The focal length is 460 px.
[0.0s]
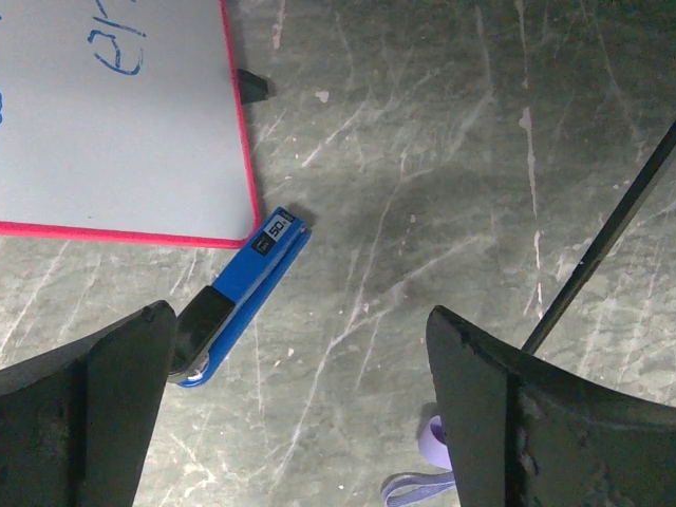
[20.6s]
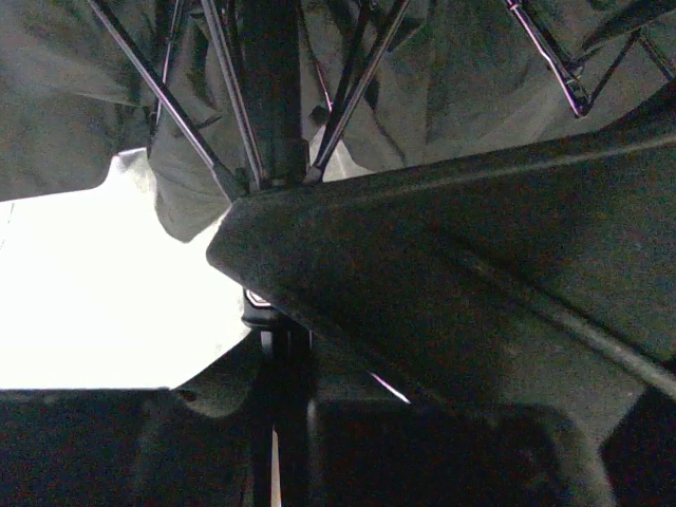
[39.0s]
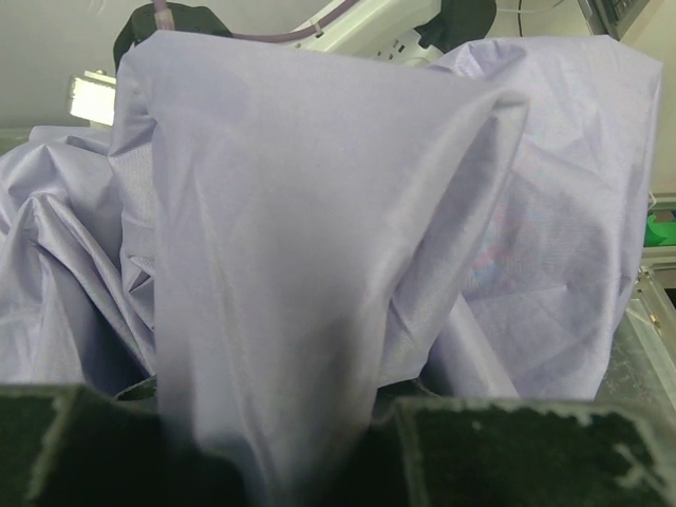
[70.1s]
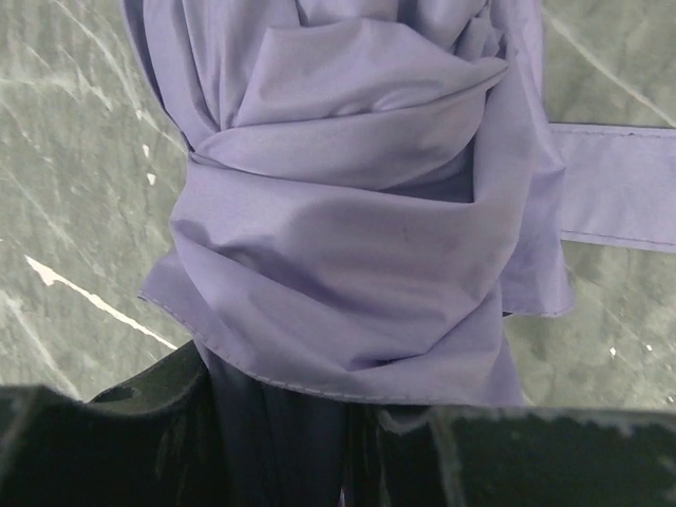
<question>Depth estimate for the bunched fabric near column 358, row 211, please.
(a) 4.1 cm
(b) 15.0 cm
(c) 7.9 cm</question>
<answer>(c) 7.9 cm</answer>
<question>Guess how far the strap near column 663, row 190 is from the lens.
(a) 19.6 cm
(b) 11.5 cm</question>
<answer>(b) 11.5 cm</answer>
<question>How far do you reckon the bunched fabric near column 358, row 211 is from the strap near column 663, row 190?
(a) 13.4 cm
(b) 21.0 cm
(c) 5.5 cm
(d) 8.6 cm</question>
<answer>(d) 8.6 cm</answer>
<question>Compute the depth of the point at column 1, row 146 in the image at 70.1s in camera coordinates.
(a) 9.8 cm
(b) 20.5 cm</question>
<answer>(b) 20.5 cm</answer>
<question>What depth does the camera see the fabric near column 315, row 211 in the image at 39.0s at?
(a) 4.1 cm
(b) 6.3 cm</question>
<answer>(b) 6.3 cm</answer>
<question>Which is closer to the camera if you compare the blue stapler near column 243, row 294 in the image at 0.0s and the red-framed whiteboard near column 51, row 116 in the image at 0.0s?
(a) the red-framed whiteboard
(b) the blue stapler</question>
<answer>(a) the red-framed whiteboard</answer>
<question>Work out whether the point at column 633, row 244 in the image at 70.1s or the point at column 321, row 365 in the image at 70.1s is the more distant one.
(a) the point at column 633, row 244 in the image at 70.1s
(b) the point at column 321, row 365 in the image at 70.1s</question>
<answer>(a) the point at column 633, row 244 in the image at 70.1s</answer>
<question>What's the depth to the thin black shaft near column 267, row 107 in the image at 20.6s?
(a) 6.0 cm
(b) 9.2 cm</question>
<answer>(b) 9.2 cm</answer>
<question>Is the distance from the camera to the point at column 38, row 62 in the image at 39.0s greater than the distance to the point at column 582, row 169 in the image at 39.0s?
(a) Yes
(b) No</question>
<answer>(a) Yes</answer>
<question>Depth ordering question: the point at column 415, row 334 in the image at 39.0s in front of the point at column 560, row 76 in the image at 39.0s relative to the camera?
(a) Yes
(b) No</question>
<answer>(a) Yes</answer>
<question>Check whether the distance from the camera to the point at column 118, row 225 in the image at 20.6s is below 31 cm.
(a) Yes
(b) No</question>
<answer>(b) No</answer>
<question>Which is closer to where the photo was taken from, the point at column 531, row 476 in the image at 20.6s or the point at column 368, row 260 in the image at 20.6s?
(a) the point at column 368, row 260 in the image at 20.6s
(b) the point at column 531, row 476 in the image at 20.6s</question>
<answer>(b) the point at column 531, row 476 in the image at 20.6s</answer>
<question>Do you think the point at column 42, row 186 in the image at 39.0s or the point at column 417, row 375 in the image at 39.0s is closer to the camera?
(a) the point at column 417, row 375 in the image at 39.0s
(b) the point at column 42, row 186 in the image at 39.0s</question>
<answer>(a) the point at column 417, row 375 in the image at 39.0s</answer>
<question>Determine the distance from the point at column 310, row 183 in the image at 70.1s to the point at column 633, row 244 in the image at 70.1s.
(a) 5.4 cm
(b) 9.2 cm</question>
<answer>(b) 9.2 cm</answer>
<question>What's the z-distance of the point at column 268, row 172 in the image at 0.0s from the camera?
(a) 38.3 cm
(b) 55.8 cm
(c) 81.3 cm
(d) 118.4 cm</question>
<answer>(a) 38.3 cm</answer>
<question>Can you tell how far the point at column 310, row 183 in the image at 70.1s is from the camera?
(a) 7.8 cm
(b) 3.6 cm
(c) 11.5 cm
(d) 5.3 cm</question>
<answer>(a) 7.8 cm</answer>
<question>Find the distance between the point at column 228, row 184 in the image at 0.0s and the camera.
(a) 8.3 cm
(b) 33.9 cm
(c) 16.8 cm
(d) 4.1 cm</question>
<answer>(b) 33.9 cm</answer>
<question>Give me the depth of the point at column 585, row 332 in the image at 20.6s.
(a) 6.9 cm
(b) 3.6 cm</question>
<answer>(a) 6.9 cm</answer>
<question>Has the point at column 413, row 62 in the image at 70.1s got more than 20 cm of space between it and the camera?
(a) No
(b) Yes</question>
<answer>(a) No</answer>
